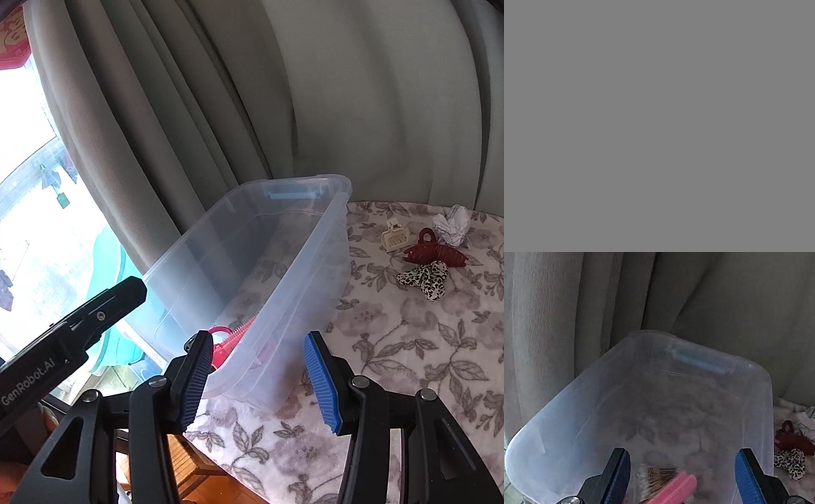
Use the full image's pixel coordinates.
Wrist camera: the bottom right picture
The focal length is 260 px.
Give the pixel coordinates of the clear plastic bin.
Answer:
(557, 432)

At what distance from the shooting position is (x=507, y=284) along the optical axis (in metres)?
0.232

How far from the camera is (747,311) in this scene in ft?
1.667

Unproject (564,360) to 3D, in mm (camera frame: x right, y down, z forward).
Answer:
(-130, -25, 333)

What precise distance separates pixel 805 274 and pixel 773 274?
2.73 inches

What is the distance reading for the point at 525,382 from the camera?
29.8 cm

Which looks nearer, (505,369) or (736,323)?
(505,369)

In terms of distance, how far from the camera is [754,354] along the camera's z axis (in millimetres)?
558

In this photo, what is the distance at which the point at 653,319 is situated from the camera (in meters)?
0.542

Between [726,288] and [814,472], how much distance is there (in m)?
0.411

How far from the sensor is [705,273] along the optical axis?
1.537ft

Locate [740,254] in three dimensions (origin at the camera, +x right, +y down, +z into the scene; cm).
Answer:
(15.2, -24.4, 44.3)

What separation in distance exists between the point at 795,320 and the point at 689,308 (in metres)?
0.233

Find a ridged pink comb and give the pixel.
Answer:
[667, 496]

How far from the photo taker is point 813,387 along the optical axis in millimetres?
543

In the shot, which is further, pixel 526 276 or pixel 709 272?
pixel 709 272

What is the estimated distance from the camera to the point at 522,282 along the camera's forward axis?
0.785 feet

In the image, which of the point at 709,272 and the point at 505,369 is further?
the point at 709,272

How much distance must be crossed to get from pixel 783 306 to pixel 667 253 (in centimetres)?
25.9
